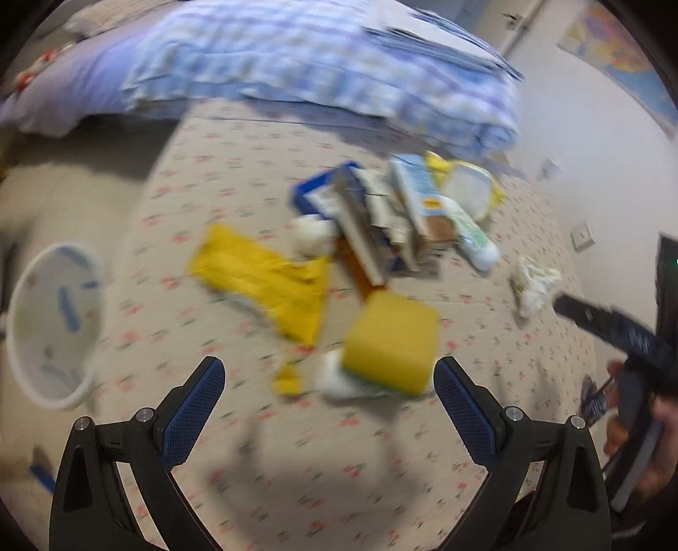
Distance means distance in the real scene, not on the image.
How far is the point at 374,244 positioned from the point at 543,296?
30.0 cm

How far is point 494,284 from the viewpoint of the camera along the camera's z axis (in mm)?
310

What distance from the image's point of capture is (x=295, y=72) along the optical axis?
0.27 metres

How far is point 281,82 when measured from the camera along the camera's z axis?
0.28m

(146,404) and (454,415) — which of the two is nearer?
(454,415)

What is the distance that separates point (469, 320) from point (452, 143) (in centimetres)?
28.8

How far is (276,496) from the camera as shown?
157mm

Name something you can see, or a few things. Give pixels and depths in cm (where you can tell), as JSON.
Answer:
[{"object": "white waste bin", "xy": [53, 329]}, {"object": "yellow sponge", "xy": [392, 343], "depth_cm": 16.5}, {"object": "blue checked quilt", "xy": [322, 55]}, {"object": "white bottle", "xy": [335, 379], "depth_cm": 18.3}, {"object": "yellow wrapper", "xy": [263, 280], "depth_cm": 20.5}, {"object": "wall", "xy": [602, 110]}]

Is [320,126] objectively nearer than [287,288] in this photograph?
No

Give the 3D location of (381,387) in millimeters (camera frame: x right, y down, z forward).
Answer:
(36, 75, 180)

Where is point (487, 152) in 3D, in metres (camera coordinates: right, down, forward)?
(0.263, -0.225, 0.340)

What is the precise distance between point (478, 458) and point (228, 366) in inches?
7.35

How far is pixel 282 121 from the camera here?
32.2 centimetres

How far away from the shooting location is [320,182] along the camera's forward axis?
26.1 cm

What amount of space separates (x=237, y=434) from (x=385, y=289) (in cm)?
18.0

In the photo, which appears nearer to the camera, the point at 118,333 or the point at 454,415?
the point at 454,415

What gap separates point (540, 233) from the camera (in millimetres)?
410

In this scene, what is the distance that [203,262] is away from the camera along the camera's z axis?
0.21 meters
